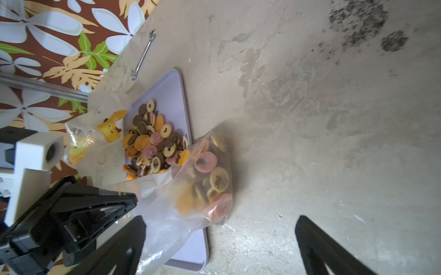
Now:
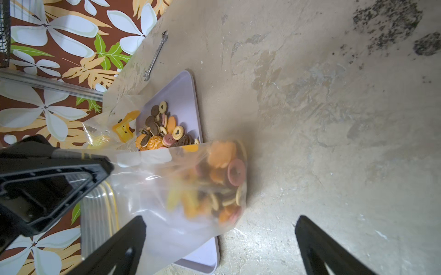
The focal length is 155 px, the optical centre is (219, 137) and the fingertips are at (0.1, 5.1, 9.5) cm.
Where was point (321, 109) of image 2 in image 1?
[303, 102]
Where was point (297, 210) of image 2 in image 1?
[282, 200]
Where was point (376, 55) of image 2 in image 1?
[350, 52]
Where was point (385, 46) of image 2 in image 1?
[357, 43]
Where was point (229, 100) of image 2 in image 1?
[216, 97]
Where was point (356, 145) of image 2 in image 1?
[334, 135]
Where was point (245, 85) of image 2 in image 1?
[232, 82]
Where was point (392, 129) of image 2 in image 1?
[365, 119]
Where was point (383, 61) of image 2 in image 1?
[356, 57]
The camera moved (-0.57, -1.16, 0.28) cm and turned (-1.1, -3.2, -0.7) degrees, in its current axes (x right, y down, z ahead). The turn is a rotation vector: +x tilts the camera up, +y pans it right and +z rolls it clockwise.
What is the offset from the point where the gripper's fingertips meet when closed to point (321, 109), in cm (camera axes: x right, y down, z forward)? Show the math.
Same point in image 1: (303, 102)
Lens distortion: small, but non-square pixels can throw off triangulation
Depth by eye ≈ 19.0 cm
Right of the camera ≈ 12.6 cm
Down from the camera ≈ -3.2 cm
From the fingertips = (right, down, depth) - fingertips = (12.6, -3.2, 19.0) - (0.1, 5.1, 9.5) = (12.5, -8.3, 9.5) cm
Between the fingers? no
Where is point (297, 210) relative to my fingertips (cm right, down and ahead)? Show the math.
Same point in image 1: (282, 200)
Lens distortion: small, but non-square pixels can throw off triangulation
Depth by eye ≈ 20.1 cm
Right of the camera ≈ 10.1 cm
Down from the camera ≈ 8.9 cm
From the fingertips = (right, down, depth) - fingertips = (10.1, 8.9, 20.1) - (0.1, 5.1, 9.5) = (10.0, 3.8, 10.6) cm
Between the fingers? no
